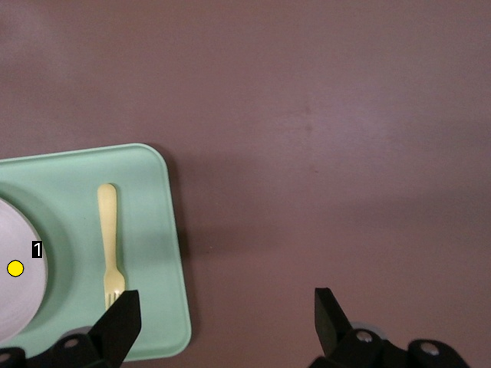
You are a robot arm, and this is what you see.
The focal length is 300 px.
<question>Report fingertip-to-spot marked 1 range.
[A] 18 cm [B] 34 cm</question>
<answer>B</answer>
